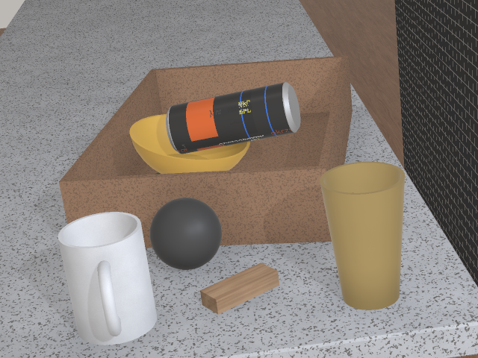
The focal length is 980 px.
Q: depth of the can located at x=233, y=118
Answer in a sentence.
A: The camera depth at the can located at x=233, y=118 is 996 millimetres.
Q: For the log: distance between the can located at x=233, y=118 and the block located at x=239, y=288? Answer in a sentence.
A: Measured point to point, the can located at x=233, y=118 and the block located at x=239, y=288 are 226 millimetres apart.
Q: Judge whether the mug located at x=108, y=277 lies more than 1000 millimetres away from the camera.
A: No
